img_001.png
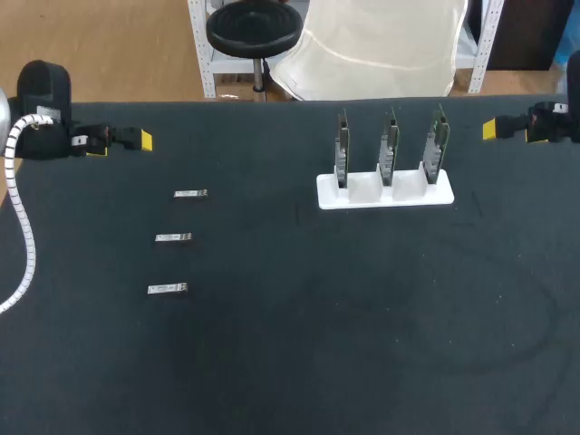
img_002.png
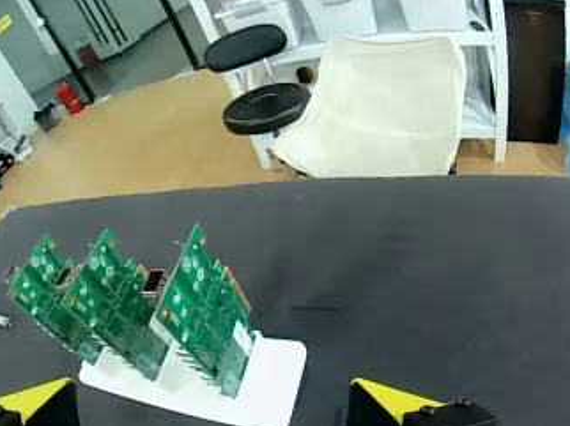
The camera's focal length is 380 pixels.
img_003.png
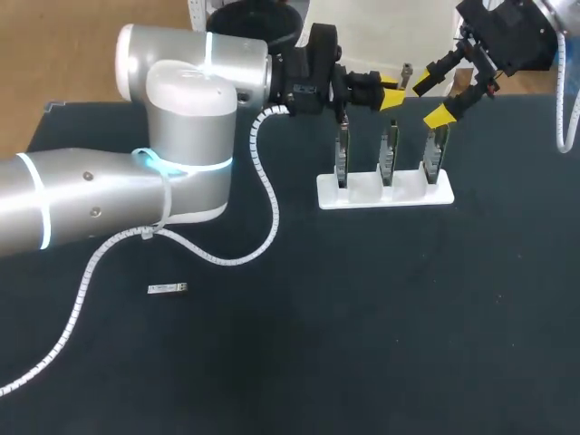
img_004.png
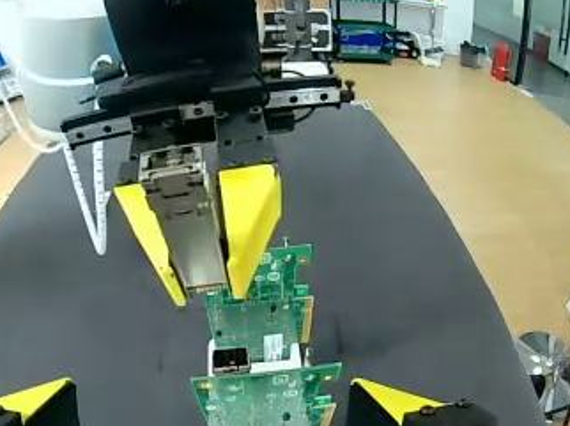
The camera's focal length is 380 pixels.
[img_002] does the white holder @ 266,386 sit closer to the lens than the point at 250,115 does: yes
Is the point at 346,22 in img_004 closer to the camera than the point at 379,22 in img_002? no
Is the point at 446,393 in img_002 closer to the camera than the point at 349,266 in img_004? yes
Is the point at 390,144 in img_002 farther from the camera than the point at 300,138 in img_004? yes
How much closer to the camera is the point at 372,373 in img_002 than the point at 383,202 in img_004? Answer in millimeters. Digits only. 223
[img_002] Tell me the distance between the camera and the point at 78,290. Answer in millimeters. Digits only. 208
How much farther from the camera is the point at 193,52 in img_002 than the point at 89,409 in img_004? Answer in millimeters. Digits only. 3038
